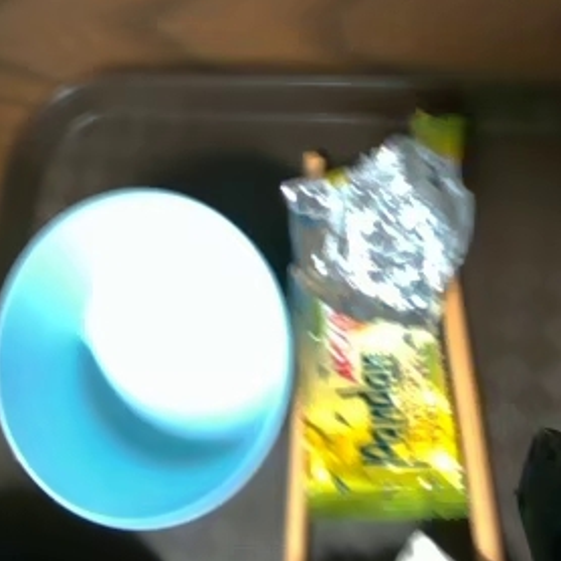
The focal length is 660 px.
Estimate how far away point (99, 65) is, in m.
0.324
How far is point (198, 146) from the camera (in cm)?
29.5
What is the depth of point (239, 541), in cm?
25.7
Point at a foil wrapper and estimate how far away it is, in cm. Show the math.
Pixel: (380, 229)
Endpoints: (378, 148), (378, 317)
Span in pixels = 317 - 148 = 169 px
Real span ≈ 6.2 cm
Depth = focal length × real span / span in pixels = 660 × 6.2 / 169 = 24.2 cm
